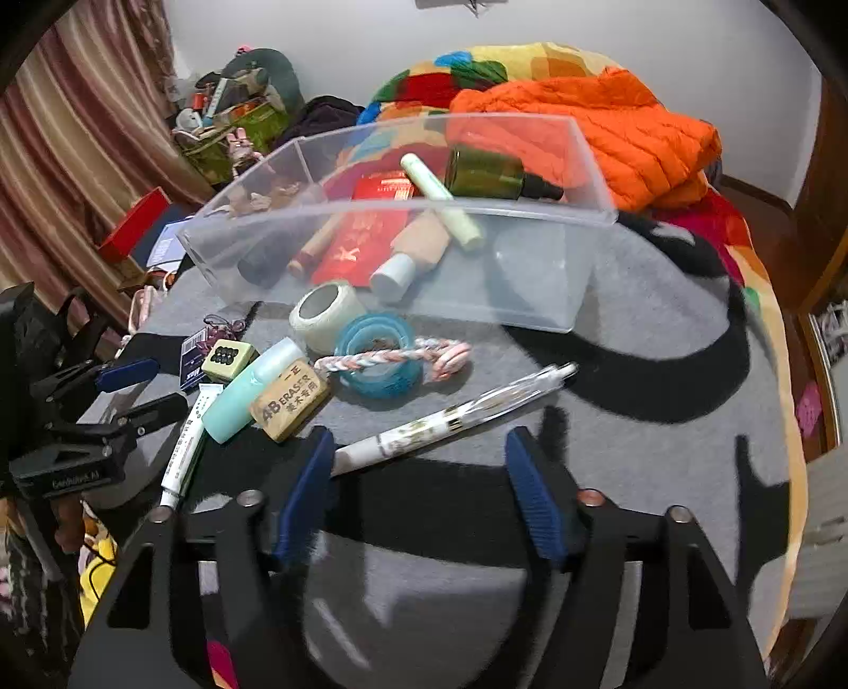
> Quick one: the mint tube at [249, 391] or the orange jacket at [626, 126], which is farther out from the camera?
the orange jacket
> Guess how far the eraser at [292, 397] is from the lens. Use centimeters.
~15.1 centimeters
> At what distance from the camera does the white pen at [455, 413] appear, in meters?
~0.131 meters
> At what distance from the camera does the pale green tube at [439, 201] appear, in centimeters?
~11.8 centimeters
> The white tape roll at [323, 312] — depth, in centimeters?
~15.5 centimeters
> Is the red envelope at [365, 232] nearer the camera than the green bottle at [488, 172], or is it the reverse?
the red envelope
